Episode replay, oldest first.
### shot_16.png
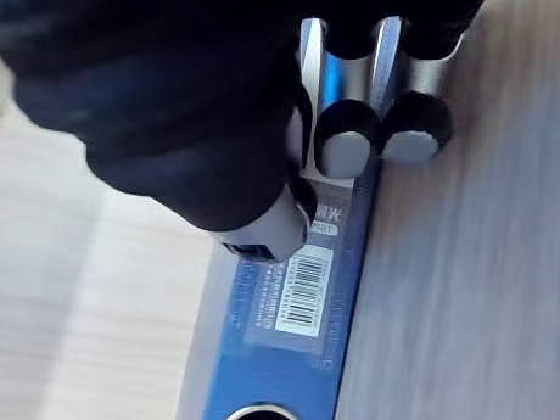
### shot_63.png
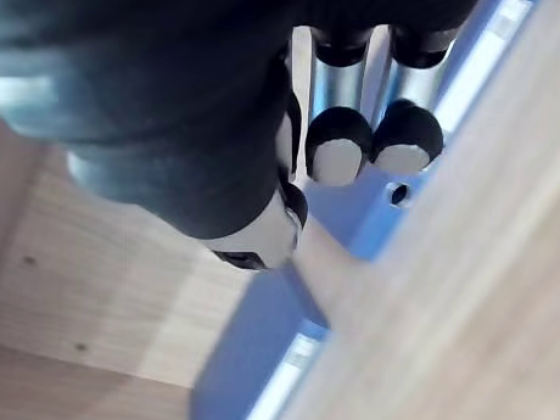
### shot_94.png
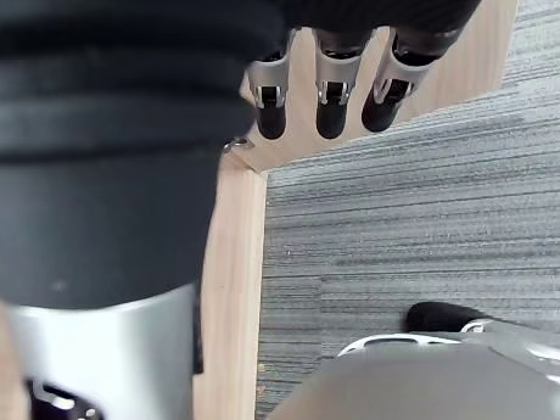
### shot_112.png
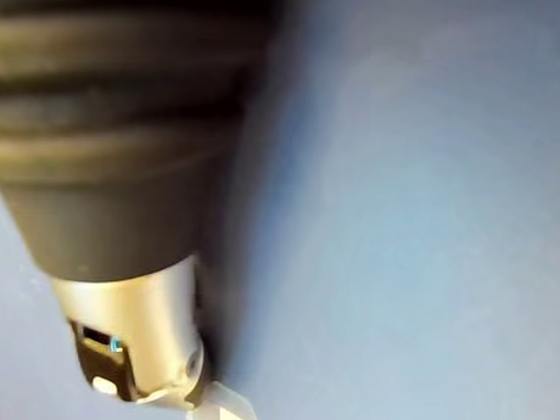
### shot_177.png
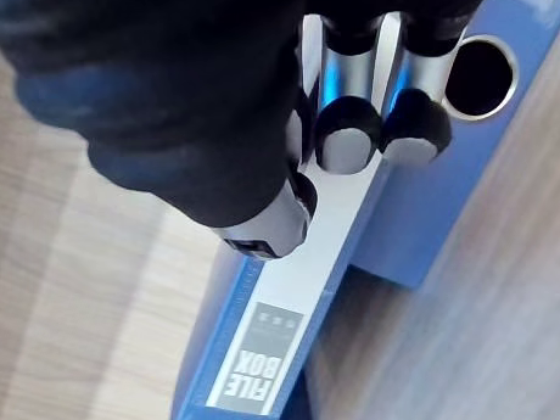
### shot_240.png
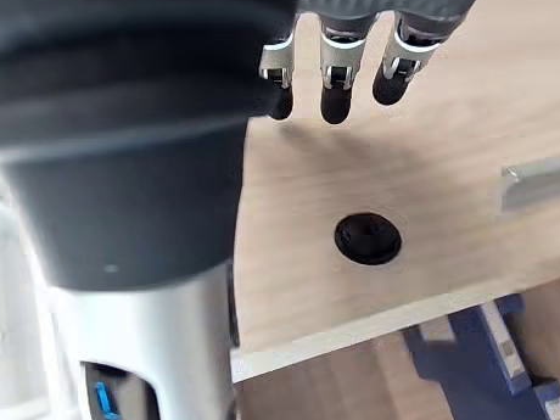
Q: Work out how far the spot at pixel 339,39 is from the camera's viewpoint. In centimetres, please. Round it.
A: ~14 cm
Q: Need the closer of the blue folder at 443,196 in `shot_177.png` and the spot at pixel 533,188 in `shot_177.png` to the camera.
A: the spot at pixel 533,188 in `shot_177.png`
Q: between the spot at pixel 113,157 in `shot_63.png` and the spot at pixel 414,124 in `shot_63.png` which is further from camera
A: the spot at pixel 414,124 in `shot_63.png`
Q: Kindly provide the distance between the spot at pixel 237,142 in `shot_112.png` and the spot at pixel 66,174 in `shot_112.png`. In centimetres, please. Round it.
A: ~4 cm
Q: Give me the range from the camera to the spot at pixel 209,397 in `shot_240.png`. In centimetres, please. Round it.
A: ~6 cm
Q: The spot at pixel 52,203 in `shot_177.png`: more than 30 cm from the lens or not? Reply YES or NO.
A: YES
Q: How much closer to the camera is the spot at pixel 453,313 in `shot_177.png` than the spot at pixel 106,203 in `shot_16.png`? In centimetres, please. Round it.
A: 14 cm
